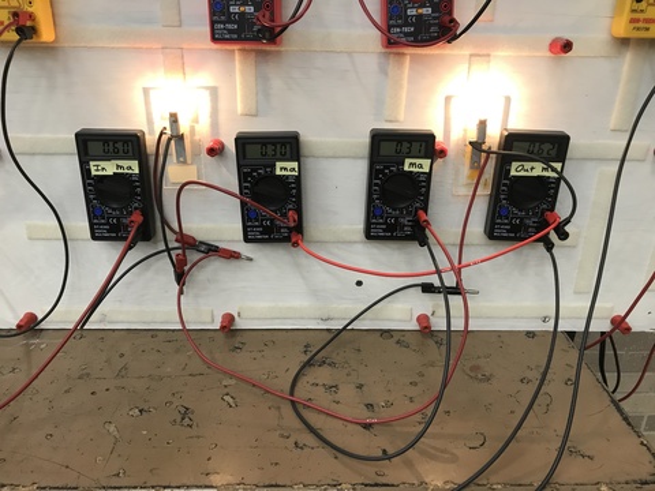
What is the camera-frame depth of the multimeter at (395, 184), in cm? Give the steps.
Edges: (403, 129), (396, 240)
Real span parallel to the image plane ≈ 13.0 cm
Span in pixels = √((403 − 396)² + (240 − 129)²) = 111 px
Focal length ≈ 530 px
Depth = focal length × real span / span in pixels = 530 × 13.0 / 111 = 62.1 cm
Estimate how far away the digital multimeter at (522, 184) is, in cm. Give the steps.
Edges: (536, 130), (517, 241)
Real span parallel to the image plane ≈ 13.1 cm
Span in pixels = √((536 − 517)² + (241 − 130)²) = 113 px
Depth = focal length × real span / span in pixels = 530 × 13.1 / 113 = 61.4 cm
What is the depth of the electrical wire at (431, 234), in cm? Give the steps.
Edges: (304, 253), (560, 219)
Real span parallel to the image plane ≈ 29.2 cm
Span in pixels = √((560 − 304)² + (253 − 219)²) = 258 px
Depth = focal length × real span / span in pixels = 530 × 29.2 / 258 = 60.0 cm
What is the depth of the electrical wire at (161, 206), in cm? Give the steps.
Edges: (171, 135), (175, 275)
Real span parallel to the image plane ≈ 16.2 cm
Span in pixels = √((175 − 171)² + (275 − 135)²) = 140 px
Depth = focal length × real span / span in pixels = 530 × 16.2 / 140 = 61.3 cm
